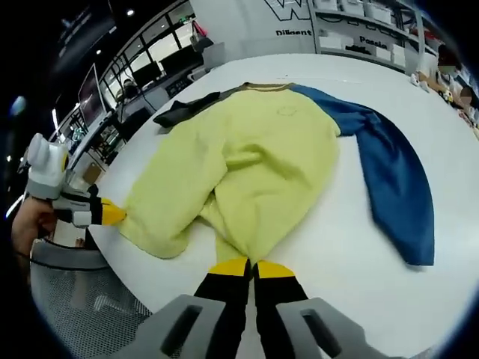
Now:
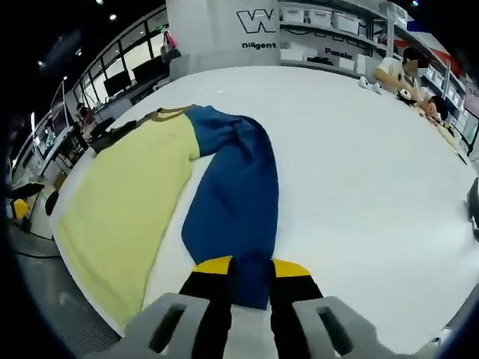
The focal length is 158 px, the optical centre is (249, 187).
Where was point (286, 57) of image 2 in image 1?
[325, 45]
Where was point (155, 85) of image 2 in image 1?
[189, 74]
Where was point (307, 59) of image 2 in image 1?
[346, 47]
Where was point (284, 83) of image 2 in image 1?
[357, 75]
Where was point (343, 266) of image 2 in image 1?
[452, 242]
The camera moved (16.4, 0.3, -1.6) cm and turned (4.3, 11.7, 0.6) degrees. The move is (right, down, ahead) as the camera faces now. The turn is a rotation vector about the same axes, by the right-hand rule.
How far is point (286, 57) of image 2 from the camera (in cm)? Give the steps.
Same point in image 1: (325, 45)
Lens distortion: too large to triangulate
Estimated depth: about 139.2 cm
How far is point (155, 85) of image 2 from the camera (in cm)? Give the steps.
Same point in image 1: (189, 74)
Lens distortion: too large to triangulate
Estimated depth: about 167.5 cm
